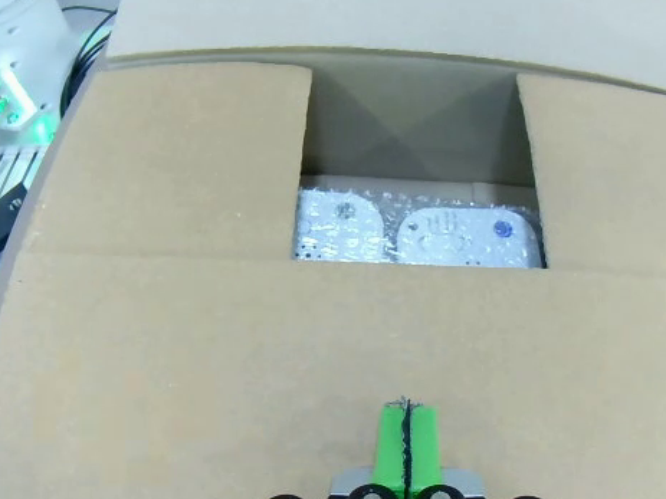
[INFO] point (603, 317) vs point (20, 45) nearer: point (603, 317)
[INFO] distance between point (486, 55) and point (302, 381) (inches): 7.6
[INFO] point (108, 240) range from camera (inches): 7.9
